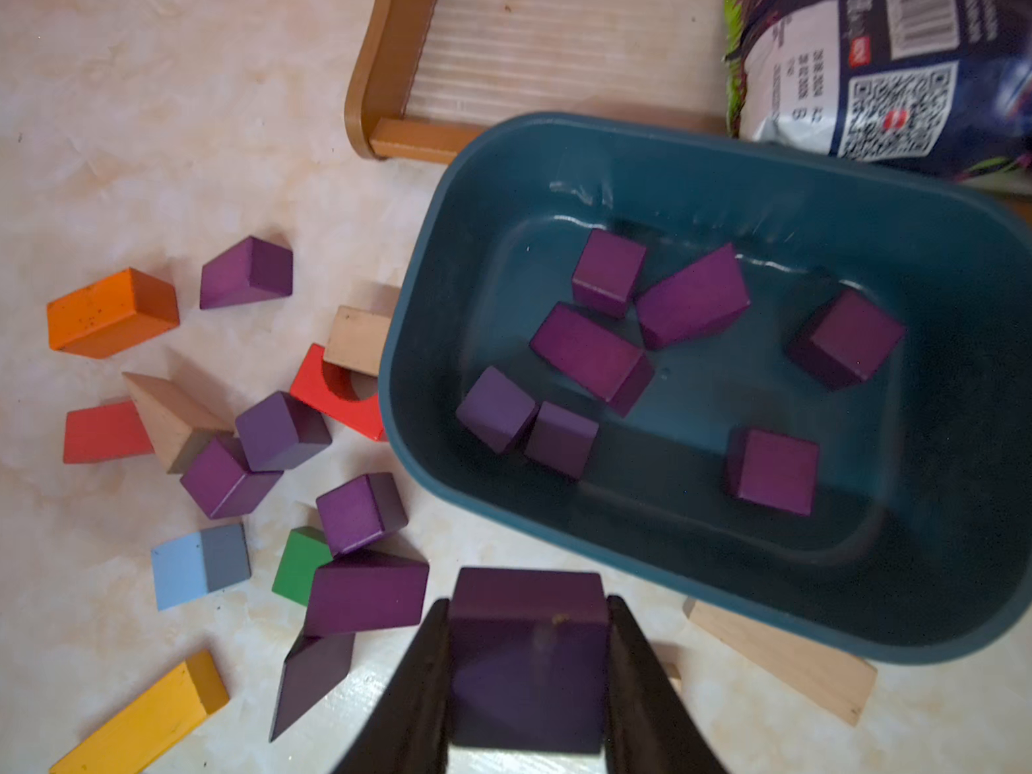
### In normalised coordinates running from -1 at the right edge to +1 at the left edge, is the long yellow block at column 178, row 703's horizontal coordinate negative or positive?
positive

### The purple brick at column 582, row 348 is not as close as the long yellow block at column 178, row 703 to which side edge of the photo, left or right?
left

